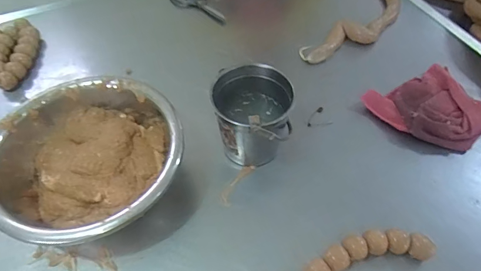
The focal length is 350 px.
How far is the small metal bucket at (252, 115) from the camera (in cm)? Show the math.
Edge pixels: (253, 63), (253, 166)
Actual size ≈ 17.8 cm
Apparent size = 166 − 63 = 103 px
Depth = focal length × actual size / apparent size = 350 × 17.8 / 103 = 60.5 cm
